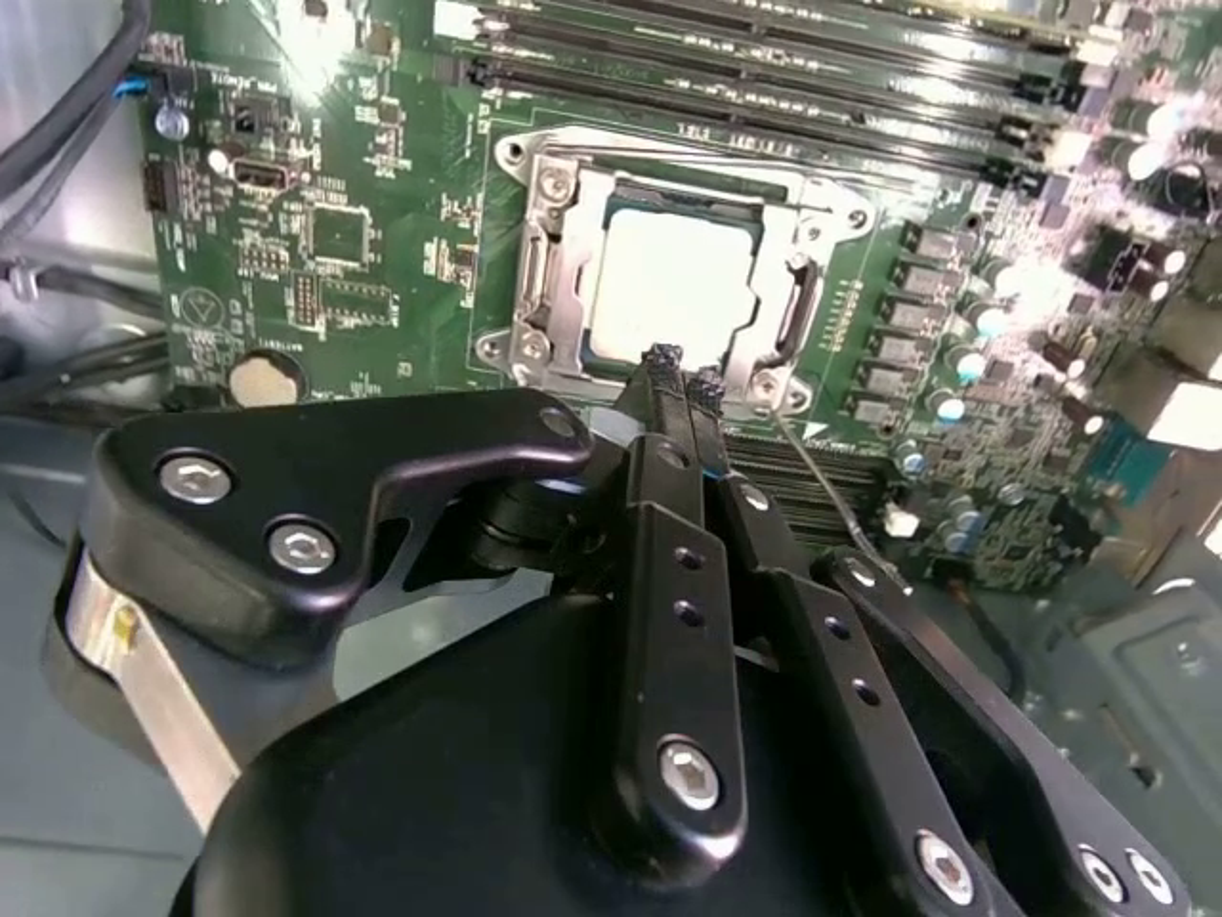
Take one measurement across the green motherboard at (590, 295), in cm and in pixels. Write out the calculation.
True size ≈ 29.4 cm
Endpoints: (167, 295), (1205, 295)
Size in pixels = 1205 - 167 = 1038 px
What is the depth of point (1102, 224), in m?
0.206
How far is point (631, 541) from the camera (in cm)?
9.3
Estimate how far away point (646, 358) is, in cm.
16.1
